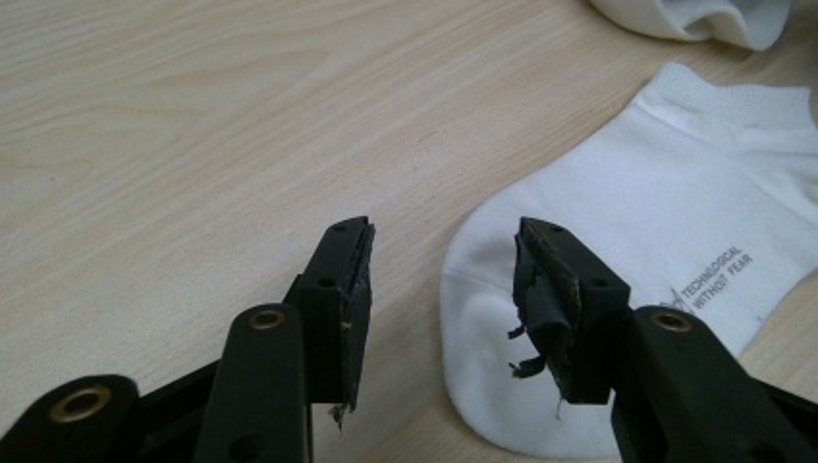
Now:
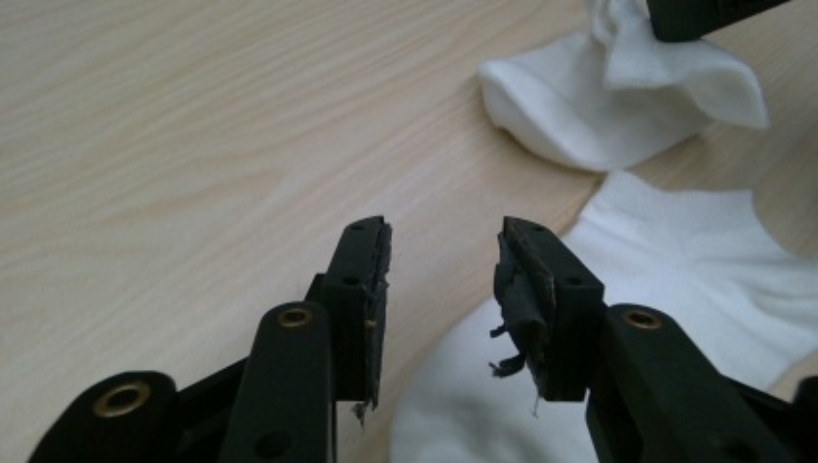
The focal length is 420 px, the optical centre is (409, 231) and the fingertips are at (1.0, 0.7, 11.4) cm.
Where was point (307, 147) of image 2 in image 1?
[352, 31]
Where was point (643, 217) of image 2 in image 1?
[694, 109]
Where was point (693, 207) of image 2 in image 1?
[748, 101]
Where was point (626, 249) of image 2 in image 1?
[676, 136]
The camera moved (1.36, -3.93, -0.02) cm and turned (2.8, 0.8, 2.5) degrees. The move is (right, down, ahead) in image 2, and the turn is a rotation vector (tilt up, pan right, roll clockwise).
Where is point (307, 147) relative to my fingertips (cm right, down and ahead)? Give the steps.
Match in image 1: (352, 31)
Lens distortion: small
Without the rotation = (352, 31) rotated by (-2.8, -0.8, -2.5) degrees = (339, 58)
Disparity in y = 58 − 147 = -89 px
Pixels from centre = 58 − 231 = -173 px
Depth = (focal length × move down − pixels from centre × move ahead) / disparity = (420 × (-3.93) − (-173) × (-0.02)) / (-89) = (-1650.6 − 3.46) / (-89) = -1654.06 / (-89) = 18.6 cm
Right of the camera = (x − centre x) × depth / focal length = (307 − 409) × 18.6 / 420 = -4.5 cm
Down from the camera = (y − centre y) × depth / focal length = (147 − 231) × 18.6 / 420 = -3.7 cm
Offset = (right, down, depth) − fingertips = (-4.5, -3.7, 18.6) − (1.0, 0.7, 11.4) = (-5.5, -4.4, 7.2) cm
Is that point where the fingertips would close? no
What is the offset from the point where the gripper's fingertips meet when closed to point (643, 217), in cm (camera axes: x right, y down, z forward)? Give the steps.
Match in image 1: (694, 109)
Lens distortion: small
Without the rotation = (694, 109) rotated by (-2.8, -0.8, -2.5) degrees = (677, 120)
Disparity in y = 120 − 217 = -97 px
Pixels from centre = 120 − 231 = -111 px
Depth = (focal length × move down − pixels from centre × move ahead) / disparity = (420 × (-3.93) − (-111) × (-0.02)) / (-97) = (-1650.6 − 2.22) / (-97) = -1652.82 / (-97) = 17.0 cm
Right of the camera = (x − centre x) × depth / focal length = (643 − 409) × 17.0 / 420 = 9.5 cm
Down from the camera = (y − centre y) × depth / focal length = (217 − 231) × 17.0 / 420 = -0.6 cm
Offset = (right, down, depth) − fingertips = (9.5, -0.6, 17.0) − (1.0, 0.7, 11.4) = (8.5, -1.3, 5.6) cm
Is that point where the fingertips would close? no
